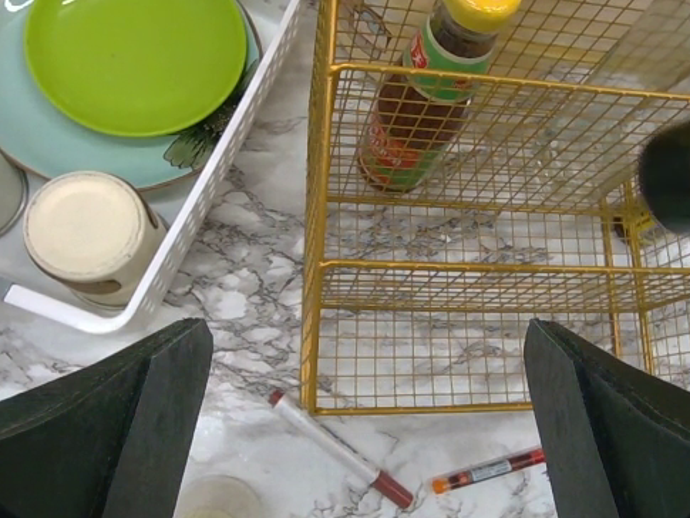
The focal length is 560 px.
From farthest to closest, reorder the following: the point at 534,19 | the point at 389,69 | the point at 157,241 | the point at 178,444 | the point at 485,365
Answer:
the point at 485,365 > the point at 157,241 > the point at 534,19 > the point at 389,69 > the point at 178,444

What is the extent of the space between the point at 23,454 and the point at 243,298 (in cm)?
33.7

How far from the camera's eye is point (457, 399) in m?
0.412

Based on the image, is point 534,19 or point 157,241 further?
point 157,241

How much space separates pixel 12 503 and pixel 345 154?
0.396 m

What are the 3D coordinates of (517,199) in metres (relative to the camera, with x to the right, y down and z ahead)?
(0.144, -0.050, 0.458)

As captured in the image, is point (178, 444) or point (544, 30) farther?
point (544, 30)

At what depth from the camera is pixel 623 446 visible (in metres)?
0.085

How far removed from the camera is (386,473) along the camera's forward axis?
0.393 meters

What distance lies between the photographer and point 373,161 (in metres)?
0.362

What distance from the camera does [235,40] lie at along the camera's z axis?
424 millimetres

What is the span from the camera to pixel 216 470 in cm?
38.4

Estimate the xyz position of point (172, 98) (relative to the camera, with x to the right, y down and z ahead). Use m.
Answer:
(-0.126, -0.118, 0.421)

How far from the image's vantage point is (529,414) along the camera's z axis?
41.5 centimetres

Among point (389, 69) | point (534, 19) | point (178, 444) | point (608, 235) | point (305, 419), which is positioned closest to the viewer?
point (178, 444)

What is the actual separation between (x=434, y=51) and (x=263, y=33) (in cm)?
23.9

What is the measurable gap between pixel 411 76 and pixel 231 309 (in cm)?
22.7

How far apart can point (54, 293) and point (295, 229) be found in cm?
16.9

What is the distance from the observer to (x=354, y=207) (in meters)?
0.440

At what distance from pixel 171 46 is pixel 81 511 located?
403mm

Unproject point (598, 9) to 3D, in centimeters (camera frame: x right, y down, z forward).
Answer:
(14.2, -14.0, 30.0)

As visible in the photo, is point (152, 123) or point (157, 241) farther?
point (152, 123)

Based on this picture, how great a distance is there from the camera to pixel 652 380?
0.094m
